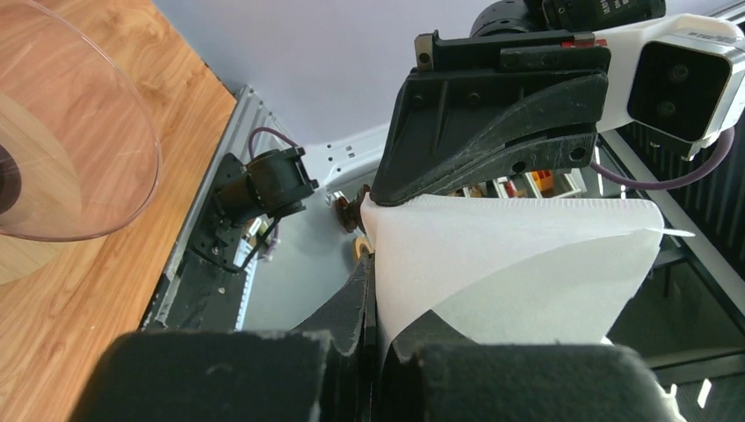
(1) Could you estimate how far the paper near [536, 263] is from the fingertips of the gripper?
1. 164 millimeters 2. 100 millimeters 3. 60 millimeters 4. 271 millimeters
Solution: 3
